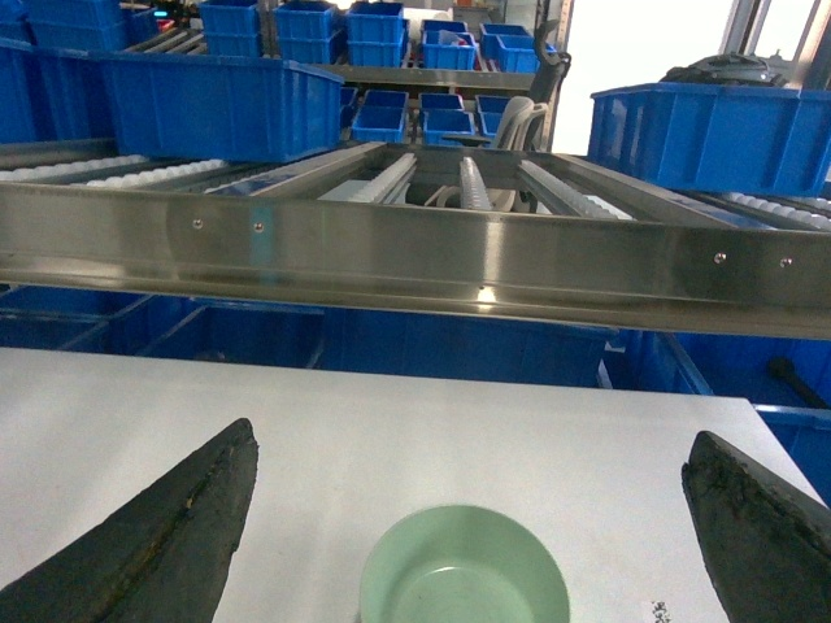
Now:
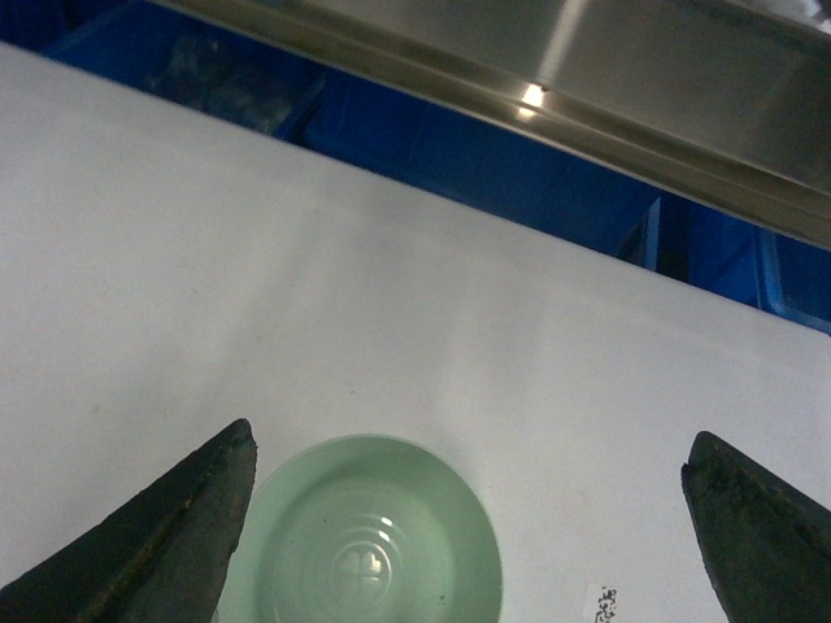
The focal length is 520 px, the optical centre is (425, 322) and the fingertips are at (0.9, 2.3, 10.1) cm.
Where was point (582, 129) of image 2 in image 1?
[526, 307]
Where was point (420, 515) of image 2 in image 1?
[491, 578]
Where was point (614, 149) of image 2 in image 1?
[551, 312]
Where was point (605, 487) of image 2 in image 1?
[625, 533]
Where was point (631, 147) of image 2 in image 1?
[563, 309]
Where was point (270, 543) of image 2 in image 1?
[383, 620]
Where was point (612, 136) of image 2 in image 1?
[548, 307]
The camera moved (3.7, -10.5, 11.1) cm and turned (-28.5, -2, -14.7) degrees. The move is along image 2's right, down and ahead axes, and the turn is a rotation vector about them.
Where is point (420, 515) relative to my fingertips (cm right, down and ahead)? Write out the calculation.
Match in image 1: (491, 578)
Lens distortion: small
Without the rotation = (491, 578) rotated by (28.5, 2, 14.7) degrees = (473, 314)
Parallax in y = 314 - 515 = -201 px
Pixels from centre = 314 - 322 = -8 px
Depth = (focal length × move down - pixels from centre × move ahead) / parallax = (520 × (-10.5) - (-8) × 11.1) / (-201) = (-5460 - (-88.8)) / (-201) = -5371.2 / (-201) = 26.7 cm
Right of the camera = (x - centre x) × depth / focal length = (420 - 425) × 26.7 / 520 = -0.3 cm
Down from the camera = (y - centre y) × depth / focal length = (515 - 322) × 26.7 / 520 = 9.9 cm
Offset = (right, down, depth) - fingertips = (-0.3, 9.9, 26.7) - (0.9, 2.3, 10.1) = (-1.2, 7.6, 16.6) cm
Between the fingers? no
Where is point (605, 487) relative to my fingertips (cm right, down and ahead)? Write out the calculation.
Match in image 1: (625, 533)
Lens distortion: small
Without the rotation = (625, 533) rotated by (28.5, 2, 14.7) degrees = (604, 309)
Parallax in y = 309 - 487 = -178 px
Pixels from centre = 309 - 322 = -13 px
Depth = (focal length × move down - pixels from centre × move ahead) / parallax = (520 × (-10.5) - (-13) × 11.1) / (-178) = (-5460 - (-144.3)) / (-178) = -5315.7 / (-178) = 29.9 cm
Right of the camera = (x - centre x) × depth / focal length = (605 - 425) × 29.9 / 520 = 10.3 cm
Down from the camera = (y - centre y) × depth / focal length = (487 - 322) × 29.9 / 520 = 9.5 cm
Offset = (right, down, depth) - fingertips = (10.3, 9.5, 29.9) - (0.9, 2.3, 10.1) = (9.4, 7.2, 19.8) cm
Between the fingers? no
